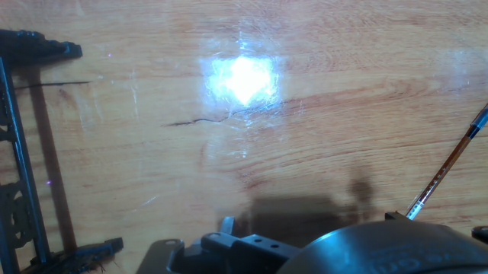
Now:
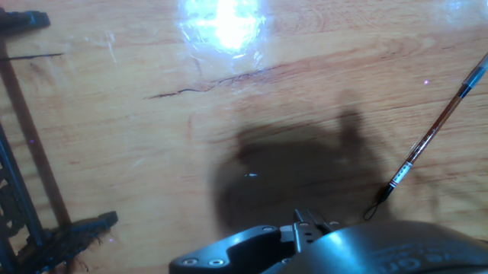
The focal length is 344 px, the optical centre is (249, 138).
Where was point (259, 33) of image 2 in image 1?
[272, 70]
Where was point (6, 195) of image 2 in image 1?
[19, 206]
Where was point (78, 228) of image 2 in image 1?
[83, 252]
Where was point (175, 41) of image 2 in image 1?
[195, 75]
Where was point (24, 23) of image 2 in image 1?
[59, 52]
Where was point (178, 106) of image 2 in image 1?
[192, 134]
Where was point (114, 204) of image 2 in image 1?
[121, 230]
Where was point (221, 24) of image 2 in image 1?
[237, 61]
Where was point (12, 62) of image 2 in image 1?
[43, 87]
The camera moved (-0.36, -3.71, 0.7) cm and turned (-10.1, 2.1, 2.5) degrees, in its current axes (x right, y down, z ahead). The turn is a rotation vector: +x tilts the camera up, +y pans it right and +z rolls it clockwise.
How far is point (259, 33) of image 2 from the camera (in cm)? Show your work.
Same point in image 1: (272, 70)
Lens distortion: small
Corrected for the turn = (272, 70) rotated by (10.1, -2.1, -2.5) degrees = (256, 3)
Shift in y = 3 - 33 = -30 px
Pixels from centre = 3 - 138 = -135 px
Depth = (focal length · move down - pixels from centre · move ahead) / shift = (344 · (-3.71) - (-135) · 0.7) / (-30) = (-1276.24 - (-94.5)) / (-30) = -1181.74 / (-30) = 39.4 cm
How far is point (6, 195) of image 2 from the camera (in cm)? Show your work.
Same point in image 1: (19, 206)
Lens distortion: small
Corrected for the turn = (19, 206) rotated by (10.1, -2.1, -2.5) degrees = (7, 156)
Shift in y = 156 - 195 = -39 px
Pixels from centre = 156 - 138 = 18 px
Depth = (focal length · move down - pixels from centre · move ahead) / shift = (344 · (-3.71) - 18 · 0.7) / (-39) = (-1276.24 - 12.6) / (-39) = -1288.84 / (-39) = 33.0 cm
